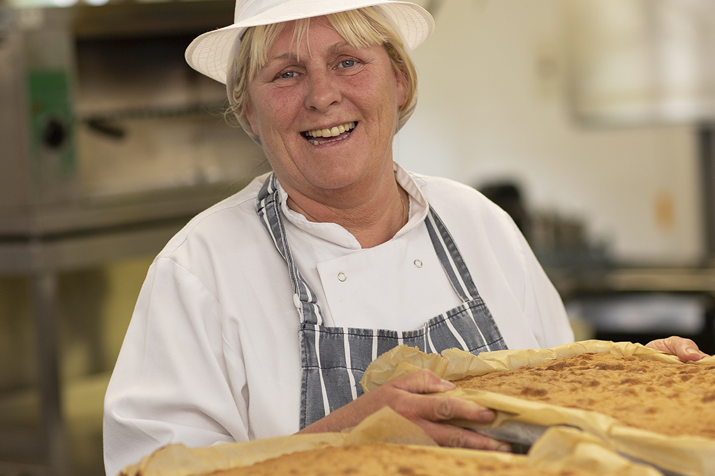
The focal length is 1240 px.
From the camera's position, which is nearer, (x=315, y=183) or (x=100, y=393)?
(x=315, y=183)

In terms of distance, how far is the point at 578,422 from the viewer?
117cm

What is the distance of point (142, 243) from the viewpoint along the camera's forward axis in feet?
9.52

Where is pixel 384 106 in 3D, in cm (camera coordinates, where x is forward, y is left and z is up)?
(167, -4, 18)

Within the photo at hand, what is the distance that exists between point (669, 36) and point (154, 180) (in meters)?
3.21

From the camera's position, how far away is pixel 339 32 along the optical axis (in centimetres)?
162

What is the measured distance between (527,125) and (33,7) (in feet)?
14.9

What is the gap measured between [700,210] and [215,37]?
5.03 meters

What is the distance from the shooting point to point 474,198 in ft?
6.08

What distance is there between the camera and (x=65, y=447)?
8.87ft

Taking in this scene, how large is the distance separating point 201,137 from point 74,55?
49 cm

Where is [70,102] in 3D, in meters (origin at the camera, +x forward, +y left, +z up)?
(2.73, 0.64, 0.30)

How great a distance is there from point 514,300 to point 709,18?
4.08m

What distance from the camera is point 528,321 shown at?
70.5 inches

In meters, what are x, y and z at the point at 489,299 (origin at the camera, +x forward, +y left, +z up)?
(1.74, -0.18, -0.08)

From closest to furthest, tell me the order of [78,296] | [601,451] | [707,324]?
[601,451] < [78,296] < [707,324]

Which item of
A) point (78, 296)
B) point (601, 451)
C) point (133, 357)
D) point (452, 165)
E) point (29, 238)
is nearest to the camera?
point (601, 451)

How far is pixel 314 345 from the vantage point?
160cm

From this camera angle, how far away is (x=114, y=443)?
1.50 meters

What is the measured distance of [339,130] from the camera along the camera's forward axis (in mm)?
1636

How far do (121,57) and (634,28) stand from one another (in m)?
3.22

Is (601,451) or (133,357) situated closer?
(601,451)

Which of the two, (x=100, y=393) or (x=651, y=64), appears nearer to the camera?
(x=100, y=393)
